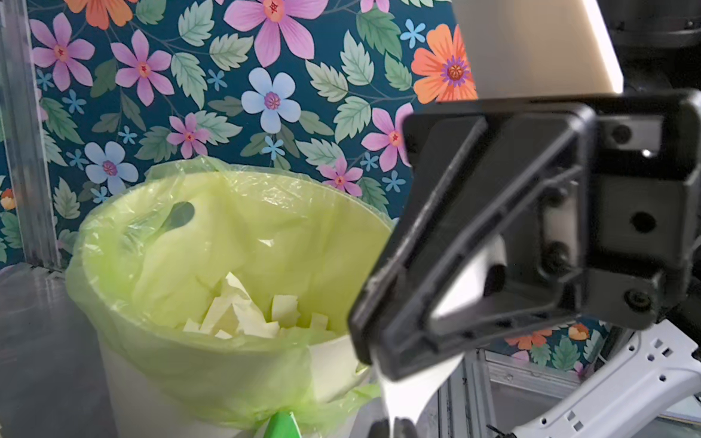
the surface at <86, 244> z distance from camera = 0.31 meters
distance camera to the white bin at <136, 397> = 0.30 meters
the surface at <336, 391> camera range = 0.29 meters
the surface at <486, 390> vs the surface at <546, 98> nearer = the surface at <546, 98>
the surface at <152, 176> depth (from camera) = 0.40 meters
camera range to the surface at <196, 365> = 0.26 meters
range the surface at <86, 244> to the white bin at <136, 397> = 0.11 meters
